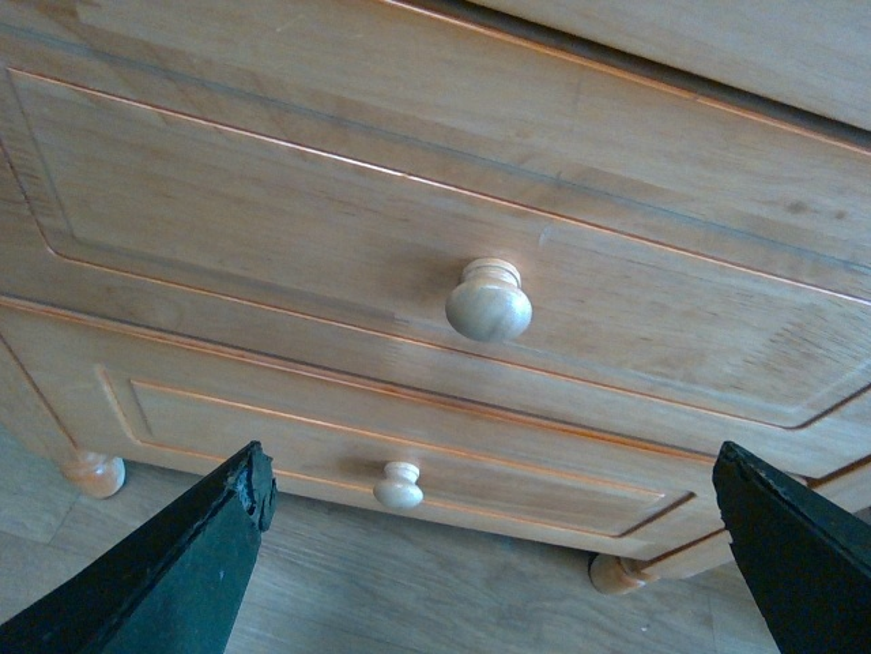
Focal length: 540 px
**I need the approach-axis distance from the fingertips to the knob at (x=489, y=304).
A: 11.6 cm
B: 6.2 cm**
B: 6.2 cm

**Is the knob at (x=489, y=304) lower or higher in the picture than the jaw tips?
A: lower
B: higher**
B: higher

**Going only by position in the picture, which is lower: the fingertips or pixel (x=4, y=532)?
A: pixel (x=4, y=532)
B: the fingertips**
A: pixel (x=4, y=532)

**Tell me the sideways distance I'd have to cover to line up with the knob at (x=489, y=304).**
Right by 0.7 cm.

